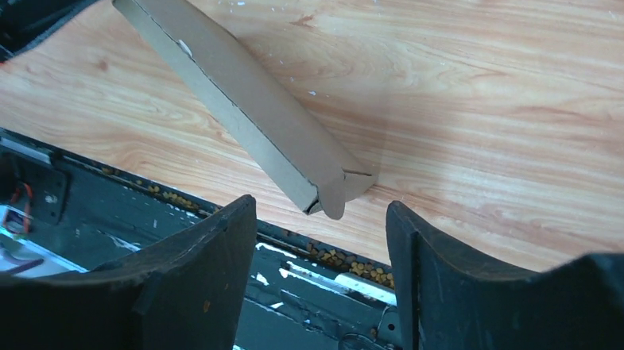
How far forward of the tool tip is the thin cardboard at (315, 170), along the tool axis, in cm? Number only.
3.8

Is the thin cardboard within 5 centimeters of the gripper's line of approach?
Yes.

